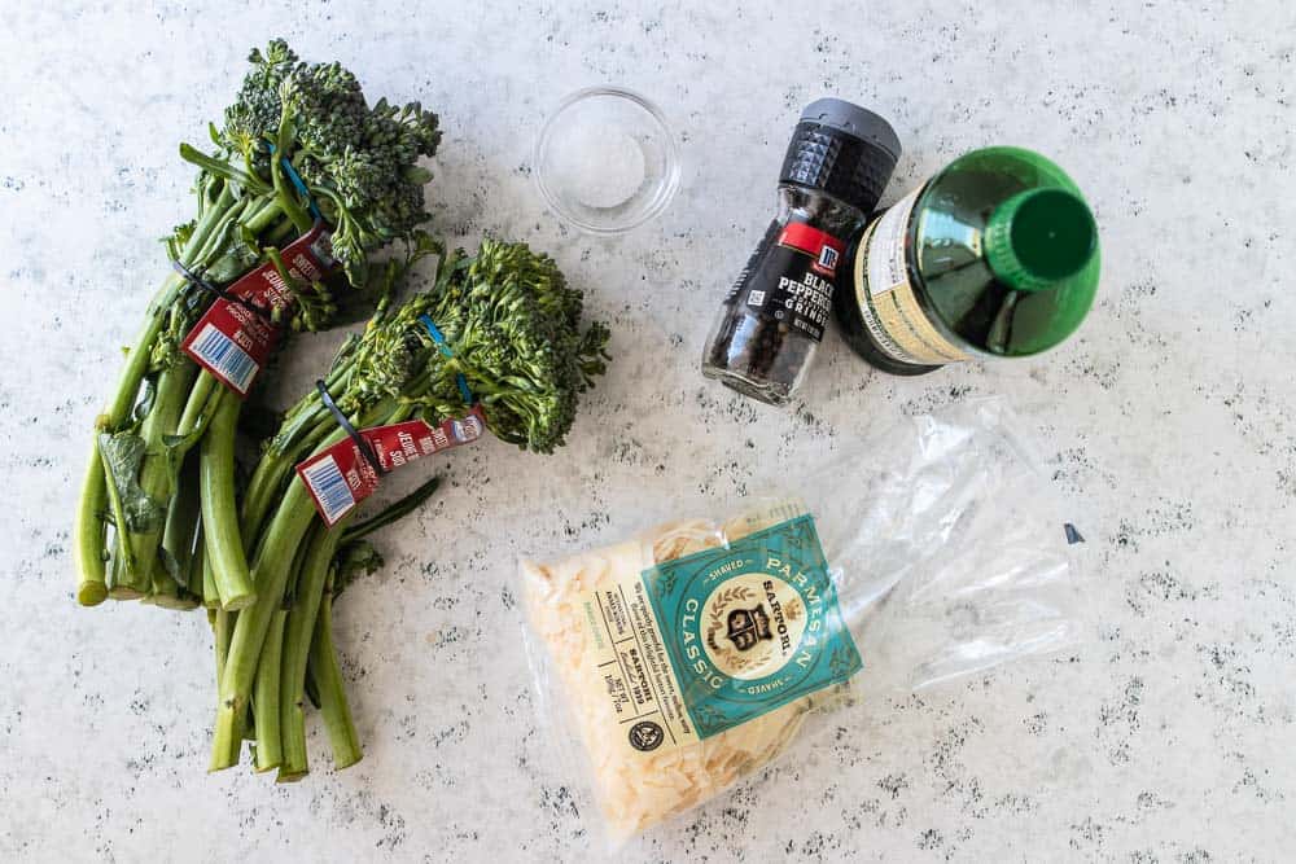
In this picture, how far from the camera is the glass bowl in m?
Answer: 0.566
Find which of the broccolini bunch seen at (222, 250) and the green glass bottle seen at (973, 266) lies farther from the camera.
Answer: broccolini bunch
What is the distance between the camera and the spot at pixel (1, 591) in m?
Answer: 0.572
